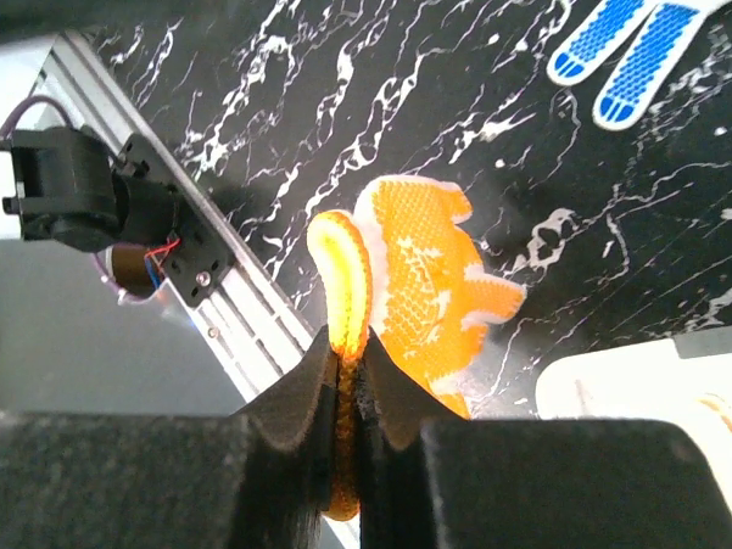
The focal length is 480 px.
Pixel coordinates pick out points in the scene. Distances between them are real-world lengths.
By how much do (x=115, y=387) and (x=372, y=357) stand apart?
494mm

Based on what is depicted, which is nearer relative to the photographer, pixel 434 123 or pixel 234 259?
pixel 434 123

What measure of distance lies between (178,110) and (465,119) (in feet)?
0.997

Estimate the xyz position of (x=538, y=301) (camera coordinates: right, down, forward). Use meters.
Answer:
(0.115, 0.018, 0.320)

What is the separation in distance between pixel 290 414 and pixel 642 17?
33.6 cm

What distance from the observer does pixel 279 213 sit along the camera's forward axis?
1.380ft

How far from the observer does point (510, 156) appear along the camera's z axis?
33.2 centimetres

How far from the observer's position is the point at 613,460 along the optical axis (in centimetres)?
3.2

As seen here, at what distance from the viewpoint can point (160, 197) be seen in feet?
1.448

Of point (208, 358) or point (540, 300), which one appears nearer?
point (540, 300)

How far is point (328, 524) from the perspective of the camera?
0.062 m

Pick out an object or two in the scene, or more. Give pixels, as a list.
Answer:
- yellow-palmed glove [424, 286]

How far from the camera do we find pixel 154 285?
0.489 metres

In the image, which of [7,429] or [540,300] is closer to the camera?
[7,429]

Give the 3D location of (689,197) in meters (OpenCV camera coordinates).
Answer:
(0.192, -0.046, 0.283)

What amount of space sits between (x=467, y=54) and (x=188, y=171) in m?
0.288

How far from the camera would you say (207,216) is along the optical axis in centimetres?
45.9

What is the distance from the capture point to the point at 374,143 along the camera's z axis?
0.381 m
